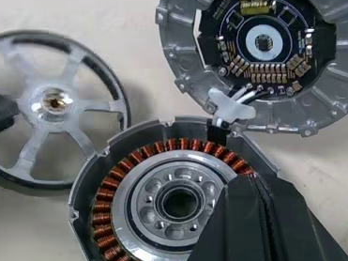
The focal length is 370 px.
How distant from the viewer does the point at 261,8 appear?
0.480 ft

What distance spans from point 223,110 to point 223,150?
0.020m

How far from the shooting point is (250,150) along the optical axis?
0.591 ft

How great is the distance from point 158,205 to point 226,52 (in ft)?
0.248

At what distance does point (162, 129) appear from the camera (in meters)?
0.193

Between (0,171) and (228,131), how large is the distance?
0.112 metres

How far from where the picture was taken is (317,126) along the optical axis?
0.543 feet

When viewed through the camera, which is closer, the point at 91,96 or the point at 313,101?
the point at 313,101

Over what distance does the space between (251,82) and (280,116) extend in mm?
21

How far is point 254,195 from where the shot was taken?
0.255ft

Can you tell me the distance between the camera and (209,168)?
0.178m

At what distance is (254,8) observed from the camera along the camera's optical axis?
147 millimetres

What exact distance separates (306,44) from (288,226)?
0.102 meters

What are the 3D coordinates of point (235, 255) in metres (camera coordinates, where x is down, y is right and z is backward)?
(0.022, 0.011, -0.063)

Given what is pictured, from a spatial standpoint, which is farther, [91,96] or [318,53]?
[91,96]

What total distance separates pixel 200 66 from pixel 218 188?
0.188 feet

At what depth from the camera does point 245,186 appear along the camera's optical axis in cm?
8.3

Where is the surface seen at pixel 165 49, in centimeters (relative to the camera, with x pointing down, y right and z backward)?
(-3.7, -0.3, -17.2)

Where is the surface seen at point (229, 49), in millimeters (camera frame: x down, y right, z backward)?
(-36, 25, -166)

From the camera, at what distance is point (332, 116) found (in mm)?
157
